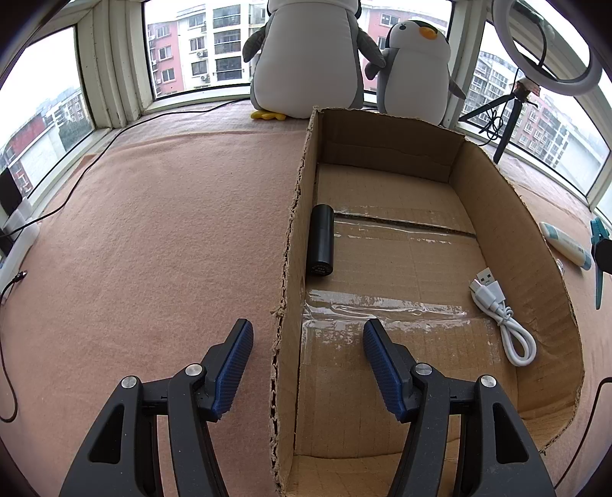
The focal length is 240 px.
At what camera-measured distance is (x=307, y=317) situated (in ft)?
0.471

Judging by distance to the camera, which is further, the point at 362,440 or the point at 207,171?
the point at 207,171

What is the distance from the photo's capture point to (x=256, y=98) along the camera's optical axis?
328 millimetres

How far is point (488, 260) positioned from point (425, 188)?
4.21 inches

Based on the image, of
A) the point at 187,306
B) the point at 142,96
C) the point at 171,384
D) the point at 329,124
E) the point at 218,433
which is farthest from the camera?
the point at 142,96

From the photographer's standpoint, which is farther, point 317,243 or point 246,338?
point 317,243

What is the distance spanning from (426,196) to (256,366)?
223mm

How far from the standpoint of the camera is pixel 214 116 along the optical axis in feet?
1.156

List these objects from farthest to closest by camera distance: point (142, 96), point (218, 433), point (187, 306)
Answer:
point (142, 96) > point (187, 306) > point (218, 433)

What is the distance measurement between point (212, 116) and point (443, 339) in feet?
1.533

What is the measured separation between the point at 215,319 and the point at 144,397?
82 mm

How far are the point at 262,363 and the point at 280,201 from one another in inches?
5.36

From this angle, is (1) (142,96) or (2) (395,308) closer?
(2) (395,308)

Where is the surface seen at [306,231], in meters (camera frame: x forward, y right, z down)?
(0.167, 0.001, -0.017)

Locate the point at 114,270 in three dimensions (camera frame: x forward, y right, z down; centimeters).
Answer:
(15.4, -16.7, 1.4)

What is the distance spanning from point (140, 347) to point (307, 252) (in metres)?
0.137

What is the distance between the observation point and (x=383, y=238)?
0.605 ft

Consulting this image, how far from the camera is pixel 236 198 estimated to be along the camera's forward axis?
0.208m

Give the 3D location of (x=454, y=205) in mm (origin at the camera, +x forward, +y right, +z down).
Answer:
(211, 160, -53)

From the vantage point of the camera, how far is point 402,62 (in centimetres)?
25.9

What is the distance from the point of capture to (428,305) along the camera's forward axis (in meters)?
0.150

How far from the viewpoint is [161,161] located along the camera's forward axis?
0.840ft

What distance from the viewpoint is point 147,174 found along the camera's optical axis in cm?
23.8
